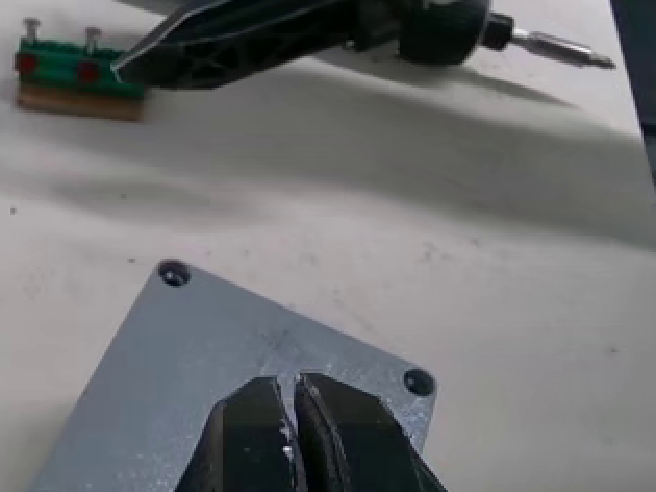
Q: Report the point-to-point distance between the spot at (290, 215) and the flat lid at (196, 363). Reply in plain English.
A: Somewhere around 12.4 centimeters.
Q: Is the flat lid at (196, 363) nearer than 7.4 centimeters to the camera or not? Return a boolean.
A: False
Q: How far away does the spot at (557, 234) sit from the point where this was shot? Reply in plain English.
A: Roughly 33.4 centimeters.
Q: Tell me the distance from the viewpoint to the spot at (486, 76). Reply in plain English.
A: The camera is 39.4 centimeters from the spot at (486, 76).
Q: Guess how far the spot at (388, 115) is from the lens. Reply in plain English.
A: Approximately 35.1 centimeters.
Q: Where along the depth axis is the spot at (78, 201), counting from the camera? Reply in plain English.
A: About 26.8 centimeters from the camera.
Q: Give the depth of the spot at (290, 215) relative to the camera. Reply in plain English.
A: It's 29.3 centimeters away.
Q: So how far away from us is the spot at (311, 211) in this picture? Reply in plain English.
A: The camera is 29.7 centimeters from the spot at (311, 211).
